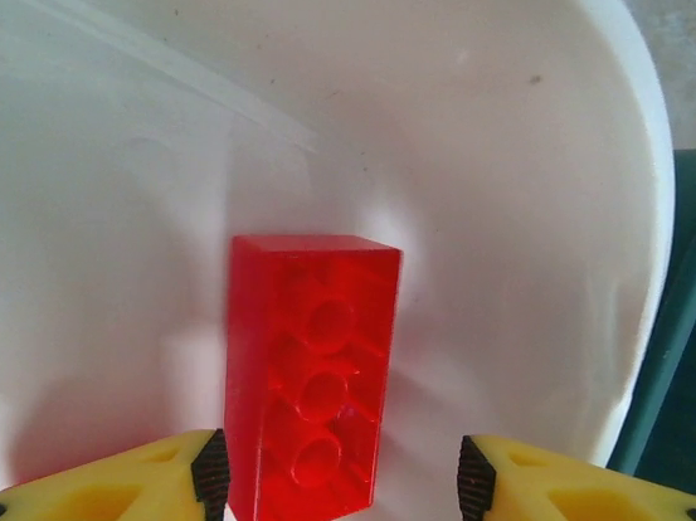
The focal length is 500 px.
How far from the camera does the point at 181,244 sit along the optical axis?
0.103m

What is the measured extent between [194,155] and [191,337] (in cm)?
4.0

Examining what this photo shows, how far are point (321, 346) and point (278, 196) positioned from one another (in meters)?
0.035

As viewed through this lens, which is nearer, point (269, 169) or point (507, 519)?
point (507, 519)

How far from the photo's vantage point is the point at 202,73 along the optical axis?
0.090m

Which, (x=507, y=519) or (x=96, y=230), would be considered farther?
(x=96, y=230)

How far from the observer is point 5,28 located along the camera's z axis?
80 mm

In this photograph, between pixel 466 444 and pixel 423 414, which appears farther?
pixel 423 414

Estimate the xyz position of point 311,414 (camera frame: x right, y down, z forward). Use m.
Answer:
(-0.007, 0.031, 0.099)

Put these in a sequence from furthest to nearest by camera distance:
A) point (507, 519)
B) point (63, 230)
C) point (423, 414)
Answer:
point (423, 414)
point (63, 230)
point (507, 519)

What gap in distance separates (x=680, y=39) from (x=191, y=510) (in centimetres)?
22.2

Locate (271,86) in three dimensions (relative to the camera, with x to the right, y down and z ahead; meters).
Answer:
(-0.015, -0.034, 0.098)

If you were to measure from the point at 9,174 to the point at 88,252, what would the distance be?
0.062 ft

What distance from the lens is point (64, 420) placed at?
0.099 m

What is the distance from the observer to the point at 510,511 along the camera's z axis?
68mm

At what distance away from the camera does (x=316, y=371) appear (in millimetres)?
98

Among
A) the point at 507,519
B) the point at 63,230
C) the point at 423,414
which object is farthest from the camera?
the point at 423,414

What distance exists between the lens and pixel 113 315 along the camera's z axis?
0.327 feet

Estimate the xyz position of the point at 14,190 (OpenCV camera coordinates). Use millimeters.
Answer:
(-58, -12, 85)

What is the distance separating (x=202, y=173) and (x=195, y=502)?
6.1 centimetres

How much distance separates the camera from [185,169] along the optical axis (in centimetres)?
9.8

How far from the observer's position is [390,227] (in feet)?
0.403
